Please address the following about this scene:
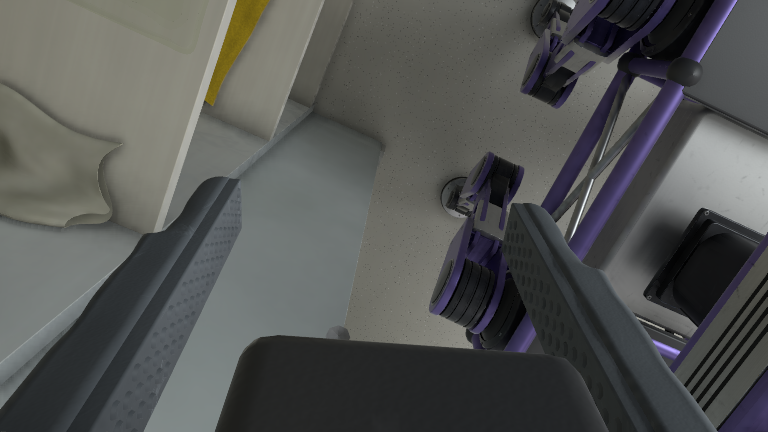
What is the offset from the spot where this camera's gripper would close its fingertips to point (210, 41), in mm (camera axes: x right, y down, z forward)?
(-115, -118, 202)

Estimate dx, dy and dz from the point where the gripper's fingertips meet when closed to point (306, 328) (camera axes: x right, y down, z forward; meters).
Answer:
(-0.058, 0.089, 0.263)

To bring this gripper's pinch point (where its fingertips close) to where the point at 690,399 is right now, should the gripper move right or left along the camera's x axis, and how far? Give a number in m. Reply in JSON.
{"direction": "right", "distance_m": 0.055}

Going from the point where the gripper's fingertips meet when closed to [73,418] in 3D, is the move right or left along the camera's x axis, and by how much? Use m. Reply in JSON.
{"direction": "left", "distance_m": 0.042}

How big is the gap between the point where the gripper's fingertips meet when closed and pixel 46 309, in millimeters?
238

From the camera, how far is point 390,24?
44.01 inches

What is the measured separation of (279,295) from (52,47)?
0.244 metres

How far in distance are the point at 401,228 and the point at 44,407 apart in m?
1.184

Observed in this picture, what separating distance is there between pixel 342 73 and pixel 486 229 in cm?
53.6

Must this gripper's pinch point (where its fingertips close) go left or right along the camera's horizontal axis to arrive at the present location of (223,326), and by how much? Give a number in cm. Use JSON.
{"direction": "left", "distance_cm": 11.1}

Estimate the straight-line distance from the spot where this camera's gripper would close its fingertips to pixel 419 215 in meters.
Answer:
1.082

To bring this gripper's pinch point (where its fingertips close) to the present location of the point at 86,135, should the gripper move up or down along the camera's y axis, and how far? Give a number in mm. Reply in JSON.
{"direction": "up", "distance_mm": 58}

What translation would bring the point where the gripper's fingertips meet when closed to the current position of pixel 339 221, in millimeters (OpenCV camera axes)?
(-52, 7, 500)

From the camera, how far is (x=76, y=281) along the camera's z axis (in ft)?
1.112

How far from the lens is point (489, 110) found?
1.166 meters

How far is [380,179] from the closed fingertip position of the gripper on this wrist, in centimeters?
105.8

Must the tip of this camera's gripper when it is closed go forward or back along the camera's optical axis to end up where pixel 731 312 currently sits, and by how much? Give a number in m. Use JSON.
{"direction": "forward", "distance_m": 0.186}

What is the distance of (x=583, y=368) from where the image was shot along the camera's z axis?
0.354 feet

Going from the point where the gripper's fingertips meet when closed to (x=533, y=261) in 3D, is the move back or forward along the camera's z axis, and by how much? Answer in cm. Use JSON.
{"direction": "back", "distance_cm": 2.6}

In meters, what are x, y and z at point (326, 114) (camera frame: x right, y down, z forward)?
(-0.124, -0.218, 1.182)
